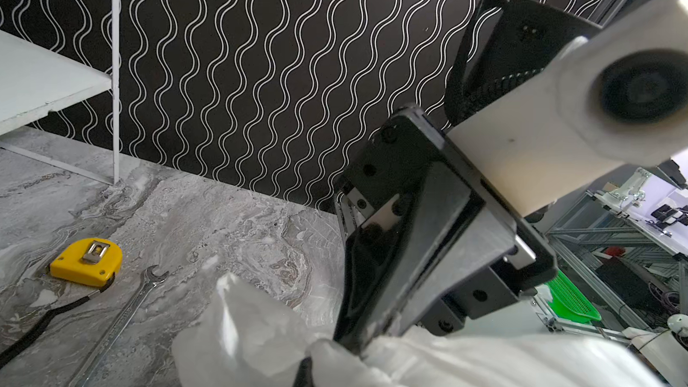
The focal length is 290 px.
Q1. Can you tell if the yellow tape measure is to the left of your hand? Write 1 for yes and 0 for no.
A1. 1

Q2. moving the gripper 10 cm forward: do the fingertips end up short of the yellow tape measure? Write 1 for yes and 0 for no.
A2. 1

